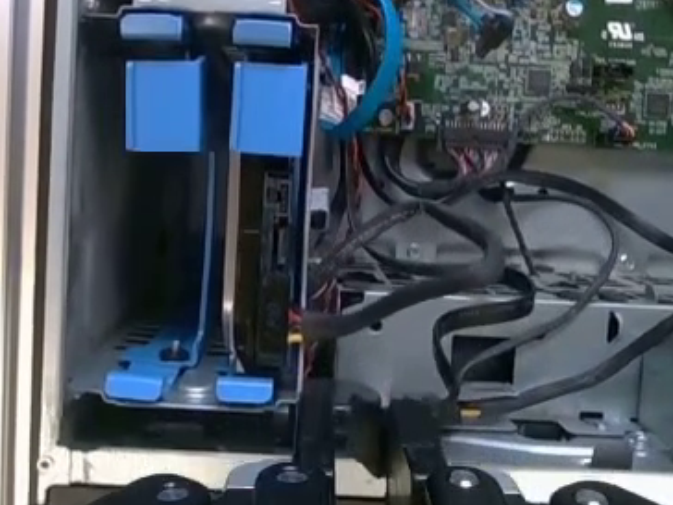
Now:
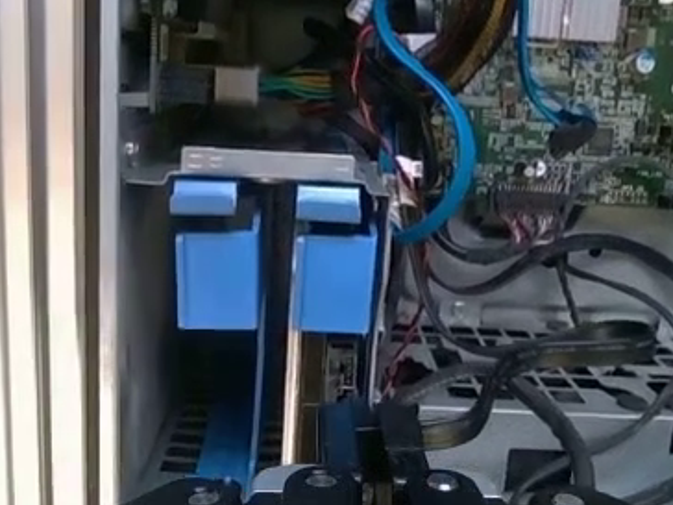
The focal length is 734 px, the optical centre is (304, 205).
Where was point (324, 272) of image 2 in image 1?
[260, 95]
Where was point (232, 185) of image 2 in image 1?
[178, 18]
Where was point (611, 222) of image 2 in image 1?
[553, 163]
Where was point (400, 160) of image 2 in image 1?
[344, 79]
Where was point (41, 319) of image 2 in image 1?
[12, 265]
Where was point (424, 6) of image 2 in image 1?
out of view
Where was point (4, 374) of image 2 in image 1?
out of view
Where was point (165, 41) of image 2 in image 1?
out of view
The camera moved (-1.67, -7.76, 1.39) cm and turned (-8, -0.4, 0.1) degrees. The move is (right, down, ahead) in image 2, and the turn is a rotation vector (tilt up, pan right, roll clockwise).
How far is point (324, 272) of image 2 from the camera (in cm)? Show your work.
Same point in image 1: (260, 95)
Lens distortion: small
Without the rotation = (260, 95) rotated by (8, 0.4, -0.1) degrees = (264, -13)
Shift in y = -13 - 272 = -285 px
Pixels from centre = -13 - 205 = -218 px
Depth = (focal length * move down - pixels from centre * move ahead) / shift = (734 * (-7.76) - (-218) * 1.39) / (-285) = (-5695.84 - (-303.02)) / (-285) = -5392.82 / (-285) = 18.9 cm
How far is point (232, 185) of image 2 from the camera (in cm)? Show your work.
Same point in image 1: (178, 18)
Lens distortion: small
Without the rotation = (178, 18) rotated by (8, 0.4, -0.1) degrees = (177, -95)
Shift in y = -95 - 185 = -280 px
Pixels from centre = -95 - 205 = -300 px
Depth = (focal length * move down - pixels from centre * move ahead) / shift = (734 * (-7.76) - (-300) * 1.39) / (-280) = (-5695.84 - (-417)) / (-280) = -5278.84 / (-280) = 18.9 cm
